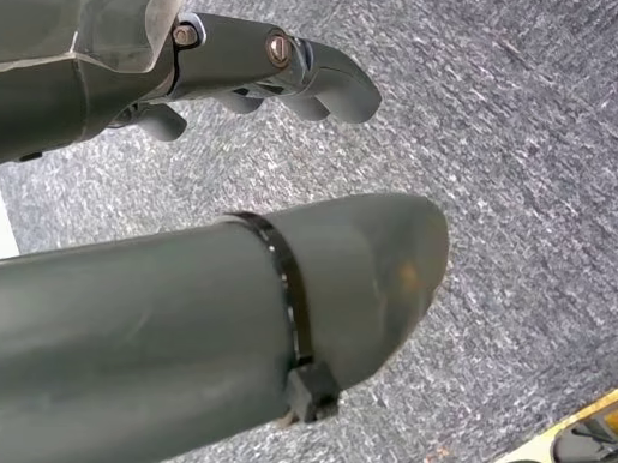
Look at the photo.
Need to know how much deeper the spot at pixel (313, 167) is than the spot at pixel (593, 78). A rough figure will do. ~0.20 m
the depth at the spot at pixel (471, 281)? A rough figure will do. ~0.61 m
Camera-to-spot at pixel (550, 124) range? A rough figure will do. ~0.57 m
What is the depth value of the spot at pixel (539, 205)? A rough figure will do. ~0.57 m
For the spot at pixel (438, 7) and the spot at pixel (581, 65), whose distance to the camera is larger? The spot at pixel (438, 7)
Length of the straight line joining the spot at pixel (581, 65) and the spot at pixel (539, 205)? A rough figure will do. ~0.14 m
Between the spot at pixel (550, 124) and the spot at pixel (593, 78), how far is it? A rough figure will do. ~0.06 m
